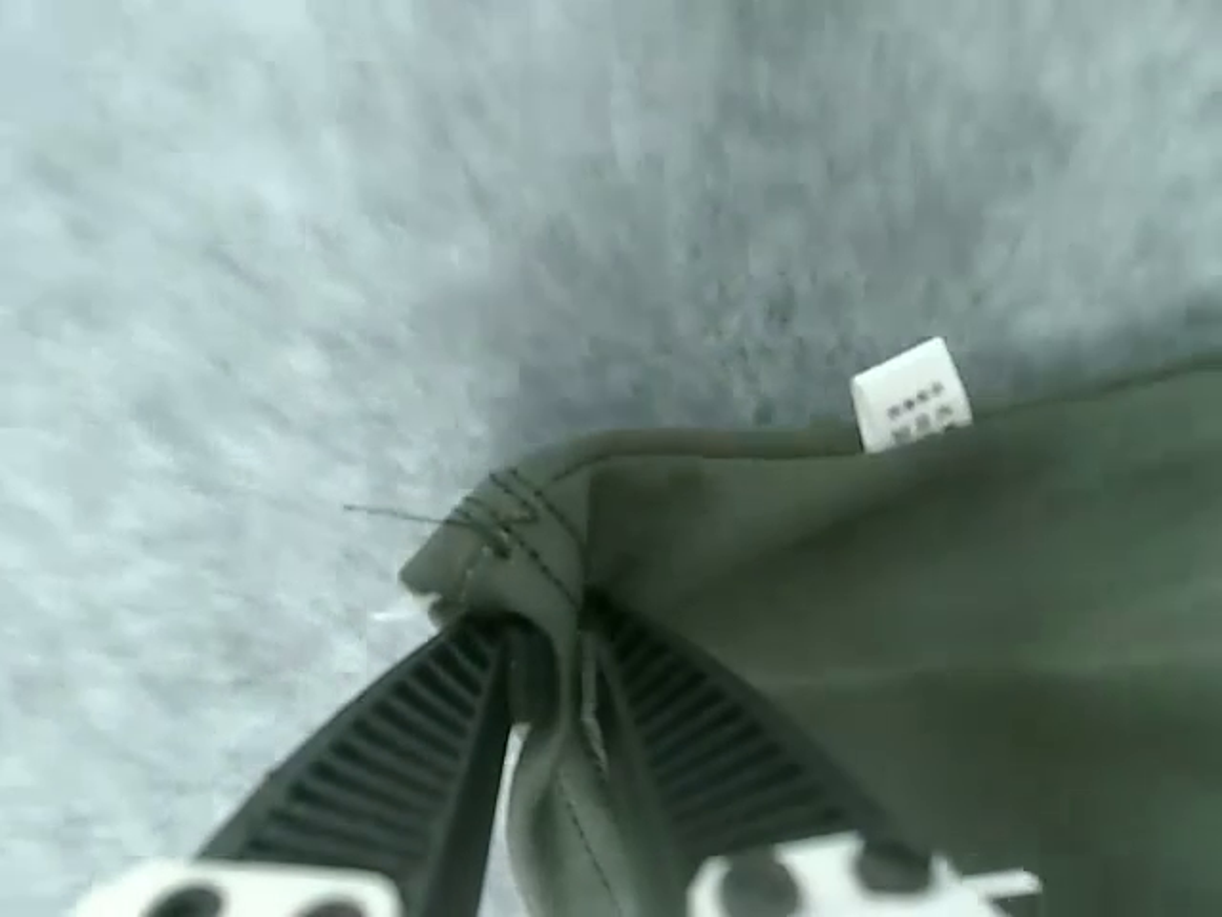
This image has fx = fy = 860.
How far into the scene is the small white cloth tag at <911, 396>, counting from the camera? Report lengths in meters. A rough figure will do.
Its depth is about 0.14 m.

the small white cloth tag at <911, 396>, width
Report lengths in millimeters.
Probably around 17 mm.

